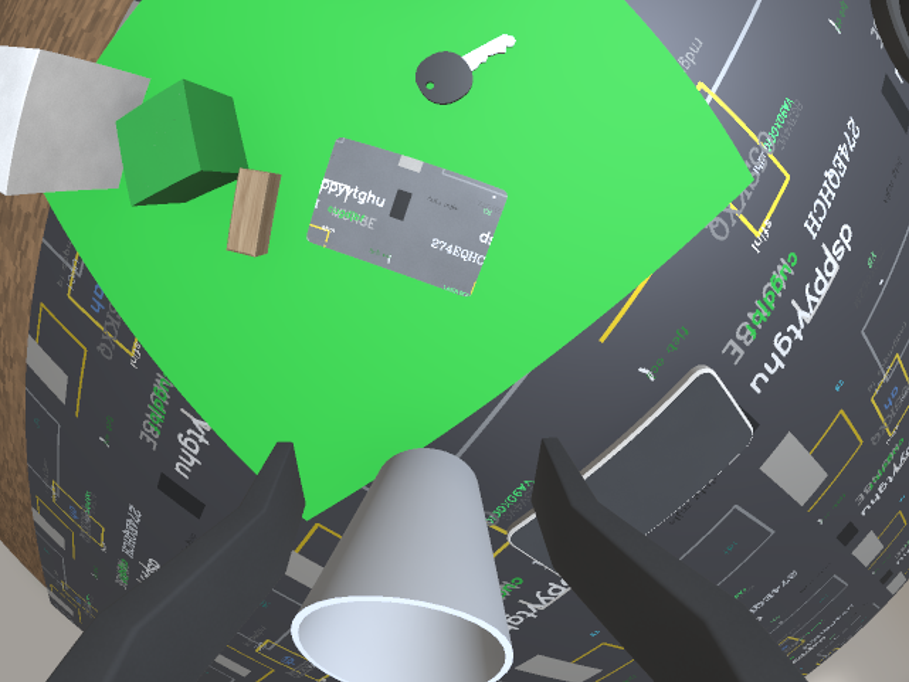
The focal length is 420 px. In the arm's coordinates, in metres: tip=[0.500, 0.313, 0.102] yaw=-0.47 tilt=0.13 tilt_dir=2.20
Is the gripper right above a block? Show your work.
Block: at (253, 211)
Spot straight below the gripper: (442, 342)
Offset right in the image ≈ -0.089 m
Offset up in the image ≈ 0.067 m
Image right, in the arm's axes = (cos(yaw), sin(yaw)) = (cos(-0.47), sin(-0.47)) = (0.892, -0.453)
Image up, in the arm's axes = (-sin(yaw), cos(yaw)) = (0.453, 0.892)
Move = offset right · image right + offset up · image up = -0.089 · (0.892, -0.453) + 0.067 · (0.453, 0.892) = (-0.049, 0.100) m
New position = tip + move = (0.500, 0.313) + (-0.049, 0.100) = (0.451, 0.413) m
Length of the move = √((-0.049)² + 0.100²) = 0.111 m
Lined up (within 0.02 m)? 0.111 ≥ 0.02, so no
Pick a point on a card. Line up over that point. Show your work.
Card: at (406, 216)
Spot straight below the gripper: (442, 342)
Offset right in the image ≈ -0.018 m
Offset up in the image ≈ 0.062 m
Image right, in the arm's axes = (cos(yaw), sin(yaw)) = (cos(-0.47), sin(-0.47)) = (0.892, -0.453)
Image up, in the arm's axes = (-sin(yaw), cos(yaw)) = (0.453, 0.892)
Move = offset right · image right + offset up · image up = -0.018 · (0.892, -0.453) + 0.062 · (0.453, 0.892) = (0.012, 0.063) m
New position = tip + move = (0.500, 0.313) + (0.012, 0.063) = (0.512, 0.376) m
Length of the move = √(0.012² + 0.063²) = 0.064 m
Already lined up (within 0.02 m)? 0.064 ≥ 0.02, so no
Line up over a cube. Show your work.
Cube: at (180, 145)
Spot straight below the gripper: (442, 342)
Offset right in the image ≈ -0.110 m
Offset up in the image ≈ 0.099 m
Image right, in the arm's axes = (cos(yaw), sin(yaw)) = (cos(-0.47), sin(-0.47)) = (0.892, -0.453)
Image up, in the arm's axes = (-sin(yaw), cos(yaw)) = (0.453, 0.892)
Move = offset right · image right + offset up · image up = -0.110 · (0.892, -0.453) + 0.099 · (0.453, 0.892) = (-0.053, 0.138) m
New position = tip + move = (0.500, 0.313) + (-0.053, 0.138) = (0.447, 0.451) m
Length of the move = √((-0.053)² + 0.138²) = 0.148 m
Already lined up (within 0.02 m)? 0.148 ≥ 0.02, so no
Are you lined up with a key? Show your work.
Key: at (455, 71)
Spot straight below the gripper: (442, 342)
Offset right in the image ≈ 0.007 m
Offset up in the image ≈ 0.130 m
Image right, in the arm's axes = (cos(yaw), sin(yaw)) = (cos(-0.47), sin(-0.47)) = (0.892, -0.453)
Image up, in the arm's axes = (-sin(yaw), cos(yaw)) = (0.453, 0.892)
Move = offset right · image right + offset up · image up = 0.007 · (0.892, -0.453) + 0.130 · (0.453, 0.892) = (0.065, 0.113) m
New position = tip + move = (0.500, 0.313) + (0.065, 0.113) = (0.565, 0.426) m
Length of the move = √(0.065² + 0.113²) = 0.130 m
Lined up (within 0.02 m)? 0.130 ≥ 0.02, so no
